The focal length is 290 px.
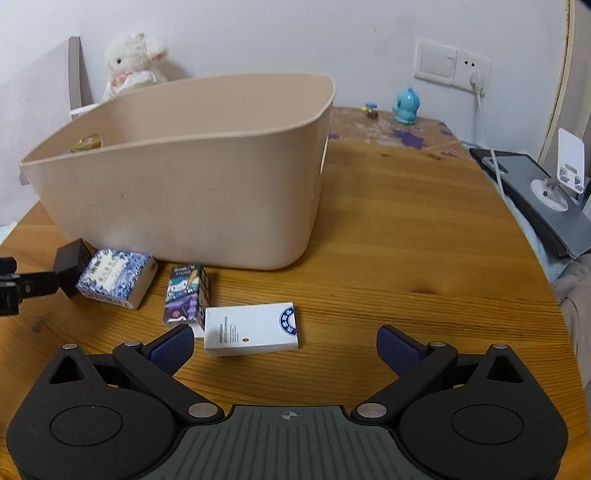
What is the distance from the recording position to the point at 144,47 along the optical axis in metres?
0.410

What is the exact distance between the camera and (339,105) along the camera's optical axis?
55.3 cm

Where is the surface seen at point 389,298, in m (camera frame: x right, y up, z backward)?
(0.071, -0.043, -0.203)

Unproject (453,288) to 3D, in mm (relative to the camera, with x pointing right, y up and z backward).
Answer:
(131, -38, -209)

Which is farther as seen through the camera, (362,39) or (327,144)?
(362,39)

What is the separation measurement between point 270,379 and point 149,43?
603mm

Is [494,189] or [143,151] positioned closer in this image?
[143,151]

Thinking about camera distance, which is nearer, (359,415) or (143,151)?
(359,415)

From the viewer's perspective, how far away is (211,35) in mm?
466

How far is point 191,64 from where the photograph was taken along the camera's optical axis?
0.513 meters

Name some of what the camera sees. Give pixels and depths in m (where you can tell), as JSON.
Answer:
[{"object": "white box", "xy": [253, 329], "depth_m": 0.170}, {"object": "cartoon box", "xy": [186, 295], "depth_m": 0.179}, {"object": "phone stand", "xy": [567, 168]}, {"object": "grey slab", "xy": [553, 223]}, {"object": "blue figurine", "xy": [406, 107], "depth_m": 0.467}, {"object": "plugged cable", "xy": [496, 170]}]

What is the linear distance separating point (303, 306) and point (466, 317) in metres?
0.129

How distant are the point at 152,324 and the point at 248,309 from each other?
0.256 feet

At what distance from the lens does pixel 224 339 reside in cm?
16.5

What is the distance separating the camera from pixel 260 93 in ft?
0.968

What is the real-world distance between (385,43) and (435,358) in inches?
22.93

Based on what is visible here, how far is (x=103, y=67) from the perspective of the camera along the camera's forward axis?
49.5 centimetres

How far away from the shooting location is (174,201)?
16.6cm
